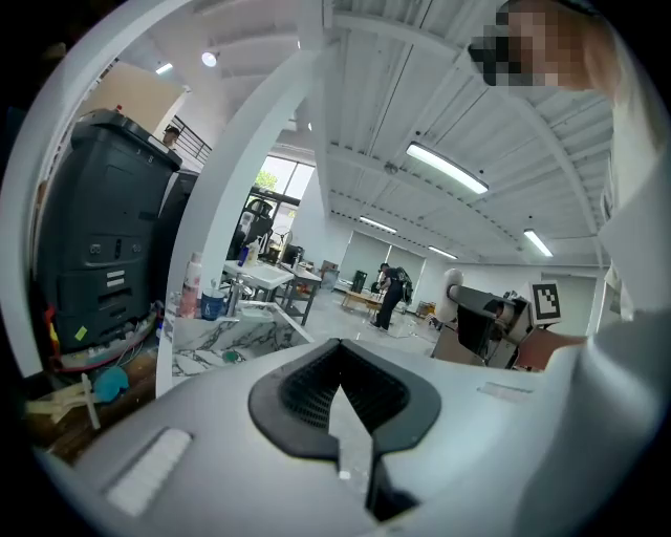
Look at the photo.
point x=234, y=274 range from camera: 106.0 centimeters
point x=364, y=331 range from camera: 286.3 centimeters
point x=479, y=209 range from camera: 222.8 centimeters
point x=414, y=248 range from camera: 497.2 centimeters
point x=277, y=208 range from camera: 528.5 centimeters
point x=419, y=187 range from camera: 225.3 centimeters
